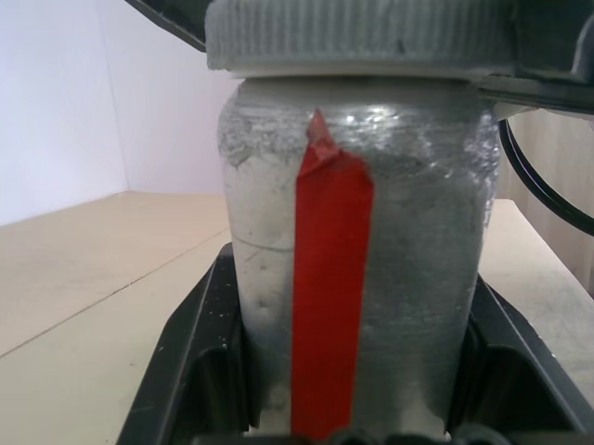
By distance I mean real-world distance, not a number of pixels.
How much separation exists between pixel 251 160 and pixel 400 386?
45mm

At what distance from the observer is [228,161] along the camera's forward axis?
60mm

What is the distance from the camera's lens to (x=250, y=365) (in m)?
0.07

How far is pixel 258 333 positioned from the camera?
62mm

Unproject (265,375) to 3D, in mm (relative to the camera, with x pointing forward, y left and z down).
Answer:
(63, 6, 27)

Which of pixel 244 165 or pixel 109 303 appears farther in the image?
pixel 109 303

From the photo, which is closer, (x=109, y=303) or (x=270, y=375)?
(x=270, y=375)

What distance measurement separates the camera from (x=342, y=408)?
0.199ft

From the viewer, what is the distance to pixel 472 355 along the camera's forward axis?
6.1 centimetres

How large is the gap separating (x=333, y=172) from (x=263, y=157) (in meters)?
0.01

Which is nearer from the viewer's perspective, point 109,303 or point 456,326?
point 456,326

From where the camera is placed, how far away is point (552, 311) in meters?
0.27

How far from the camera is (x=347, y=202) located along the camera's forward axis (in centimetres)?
5.7

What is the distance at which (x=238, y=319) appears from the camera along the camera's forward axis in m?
0.06

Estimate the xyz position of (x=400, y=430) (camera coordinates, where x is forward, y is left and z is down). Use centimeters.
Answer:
(6.4, -1.8, 3.7)

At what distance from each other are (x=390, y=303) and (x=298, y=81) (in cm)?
3.9
